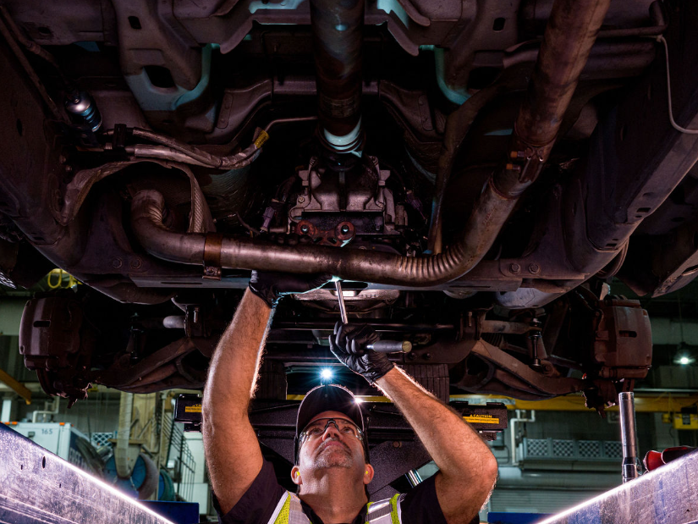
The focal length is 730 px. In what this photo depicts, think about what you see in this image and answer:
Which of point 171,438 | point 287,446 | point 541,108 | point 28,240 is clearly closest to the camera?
point 541,108

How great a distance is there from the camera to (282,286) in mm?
2550

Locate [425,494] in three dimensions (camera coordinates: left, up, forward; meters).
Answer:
(-0.24, -0.73, 2.28)

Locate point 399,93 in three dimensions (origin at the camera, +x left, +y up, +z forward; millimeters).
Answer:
(-195, 649, 2858)

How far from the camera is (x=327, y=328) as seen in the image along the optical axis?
389cm

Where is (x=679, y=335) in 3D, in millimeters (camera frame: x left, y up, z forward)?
(-6329, -1417, 14103)

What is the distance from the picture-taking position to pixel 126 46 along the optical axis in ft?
7.67

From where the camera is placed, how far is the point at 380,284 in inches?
117

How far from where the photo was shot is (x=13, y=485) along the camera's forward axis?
169cm

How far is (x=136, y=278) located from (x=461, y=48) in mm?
1674

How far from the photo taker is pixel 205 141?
288cm

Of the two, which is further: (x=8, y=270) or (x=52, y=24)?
(x=8, y=270)

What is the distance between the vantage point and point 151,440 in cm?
1197

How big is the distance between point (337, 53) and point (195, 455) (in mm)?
18104

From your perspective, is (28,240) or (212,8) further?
(28,240)

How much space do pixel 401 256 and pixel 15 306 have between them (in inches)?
509

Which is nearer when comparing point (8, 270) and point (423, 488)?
point (423, 488)

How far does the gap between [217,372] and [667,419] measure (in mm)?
16195

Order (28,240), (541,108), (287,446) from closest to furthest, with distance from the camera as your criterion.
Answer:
1. (541,108)
2. (28,240)
3. (287,446)

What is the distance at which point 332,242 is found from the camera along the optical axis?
10.4ft

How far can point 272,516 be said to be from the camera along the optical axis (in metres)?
2.15

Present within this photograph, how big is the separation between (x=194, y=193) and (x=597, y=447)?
1533 cm

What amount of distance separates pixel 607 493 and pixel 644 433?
18342 mm
